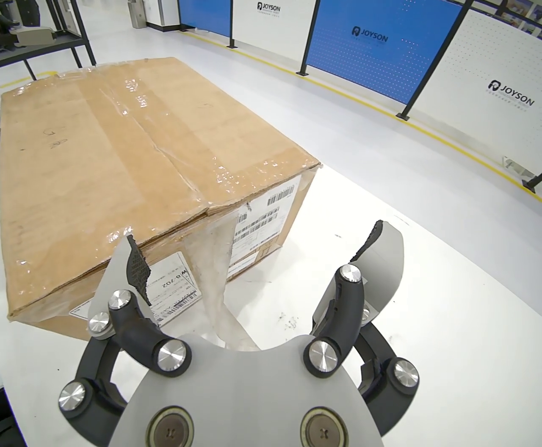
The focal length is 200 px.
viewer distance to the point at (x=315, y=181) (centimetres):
42
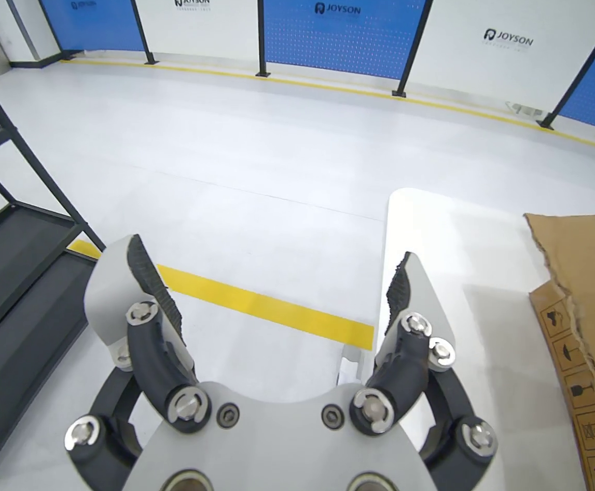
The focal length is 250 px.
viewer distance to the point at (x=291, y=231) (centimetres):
122
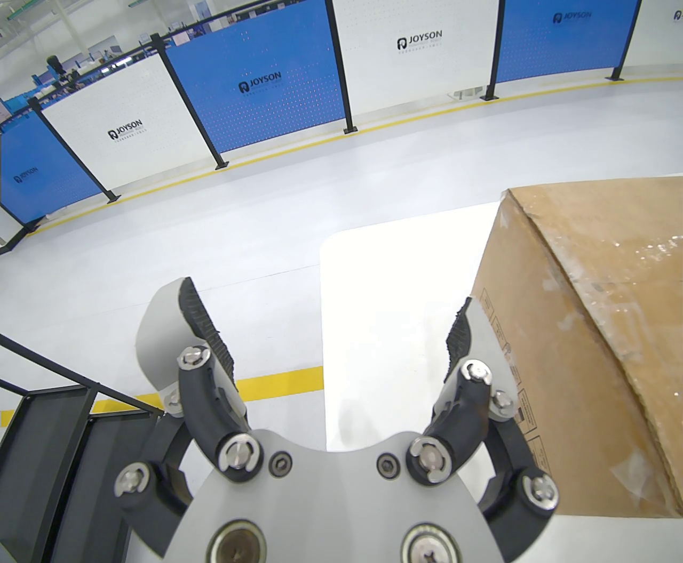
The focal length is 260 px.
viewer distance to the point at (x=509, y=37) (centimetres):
202
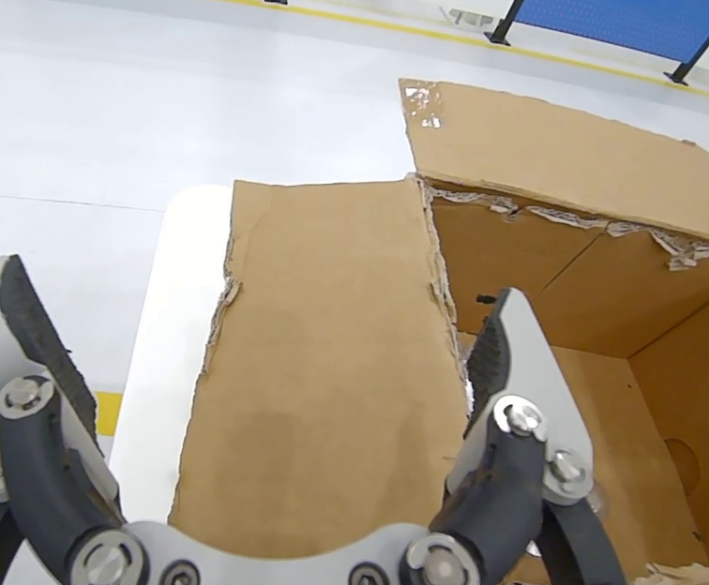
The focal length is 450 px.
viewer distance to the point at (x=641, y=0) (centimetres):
285
